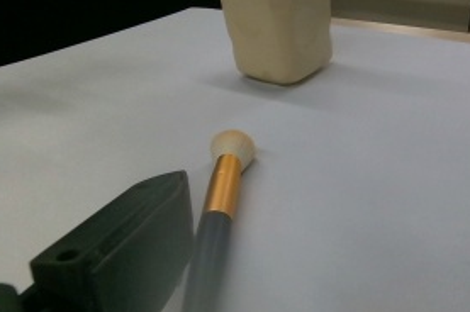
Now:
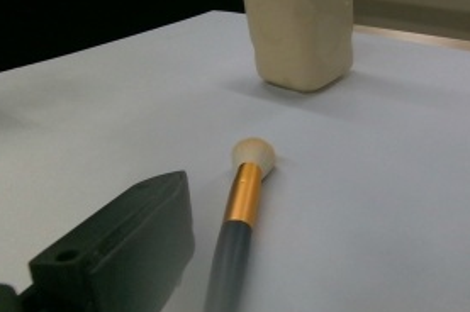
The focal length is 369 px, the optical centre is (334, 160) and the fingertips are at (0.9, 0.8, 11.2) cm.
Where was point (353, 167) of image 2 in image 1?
[334, 156]
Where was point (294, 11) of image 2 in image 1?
[269, 2]
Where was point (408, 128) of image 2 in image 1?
[389, 116]
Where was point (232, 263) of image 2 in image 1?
[211, 255]
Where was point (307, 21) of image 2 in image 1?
[284, 12]
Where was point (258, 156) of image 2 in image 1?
[237, 148]
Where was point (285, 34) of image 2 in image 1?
[262, 26]
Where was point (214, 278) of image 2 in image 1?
[193, 270]
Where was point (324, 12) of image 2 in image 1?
[301, 3]
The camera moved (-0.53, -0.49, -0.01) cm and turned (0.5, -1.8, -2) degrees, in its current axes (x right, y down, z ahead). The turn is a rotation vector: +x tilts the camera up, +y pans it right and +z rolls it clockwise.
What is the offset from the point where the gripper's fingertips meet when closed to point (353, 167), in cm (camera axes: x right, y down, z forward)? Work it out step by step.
Match in image 1: (334, 156)
Lens distortion: small
With the camera's turn undone = (334, 156) rotated by (-0.5, 1.8, 2) degrees = (346, 159)
Parallax in y = 159 − 167 = -8 px, too small to triangulate
Estimated depth ≈ 25.5 cm
Right of the camera = (x − centre x) × depth ÷ focal length = (353 − 334) × 25.5 ÷ 369 = 1.3 cm
Down from the camera = (y − centre y) × depth ÷ focal length = (167 − 160) × 25.5 ÷ 369 = 0.5 cm
Offset = (right, down, depth) − fingertips = (1.3, 0.5, 25.5) − (0.9, 0.8, 11.2) = (0.4, -0.3, 14.3) cm
Would the fingertips close on that exact spot? no
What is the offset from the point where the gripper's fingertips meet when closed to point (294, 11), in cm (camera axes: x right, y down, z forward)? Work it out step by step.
Match in image 1: (269, 2)
Lens distortion: small
With the camera's turn undone = (269, 2) rotated by (-0.5, 1.8, 2) degrees = (287, 5)
Parallax in x = 287 − 294 = -7 px, too small to triangulate
Estimated depth ≈ 30.7 cm
Right of the camera = (x − centre x) × depth ÷ focal length = (294 − 334) × 30.7 ÷ 369 = -3.3 cm
Down from the camera = (y − centre y) × depth ÷ focal length = (11 − 160) × 30.7 ÷ 369 = -12.4 cm
Offset = (right, down, depth) − fingertips = (-3.3, -12.4, 30.7) − (0.9, 0.8, 11.2) = (-4.2, -13.2, 19.5) cm
Would the fingertips close on that exact spot? no
